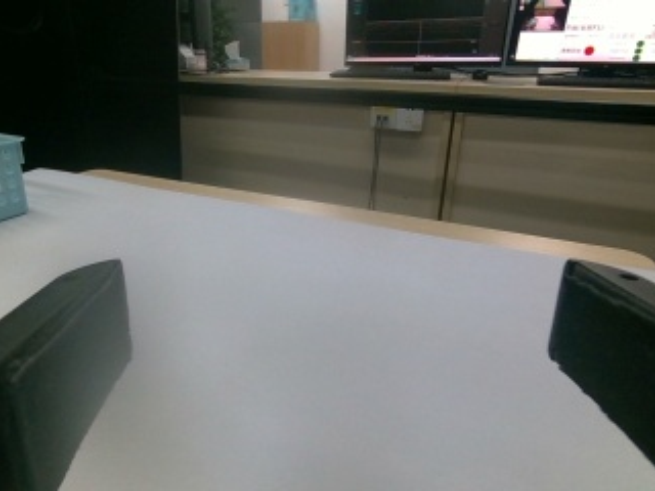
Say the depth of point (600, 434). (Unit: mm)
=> Looks like 222 mm.
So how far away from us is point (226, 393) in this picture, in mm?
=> Approximately 233 mm.
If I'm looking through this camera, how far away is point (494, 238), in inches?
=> 19.8 in.
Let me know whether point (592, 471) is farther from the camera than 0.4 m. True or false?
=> false
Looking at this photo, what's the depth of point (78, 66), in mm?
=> Somewhere near 1210 mm.
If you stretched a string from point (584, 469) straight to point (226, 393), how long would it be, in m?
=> I get 0.171 m.
